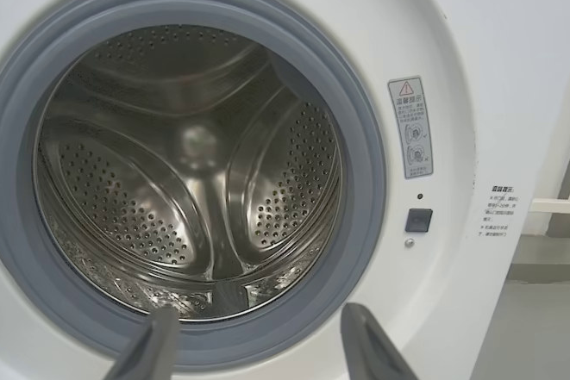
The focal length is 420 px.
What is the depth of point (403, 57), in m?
0.302
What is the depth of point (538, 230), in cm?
151.3
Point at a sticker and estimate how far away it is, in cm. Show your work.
Pixel: (406, 88)
Opposite edges: (404, 79), (422, 175)
Apparent span = sqrt((422 - 404)**2 + (175 - 79)**2) = 98 px
True span ~ 7.9 cm
Depth = focal length * true span / apparent span = 420 * 7.9 / 98 = 33.9 cm
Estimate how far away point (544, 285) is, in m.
1.288
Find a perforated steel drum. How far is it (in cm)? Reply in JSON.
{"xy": [187, 170], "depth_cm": 66.6}
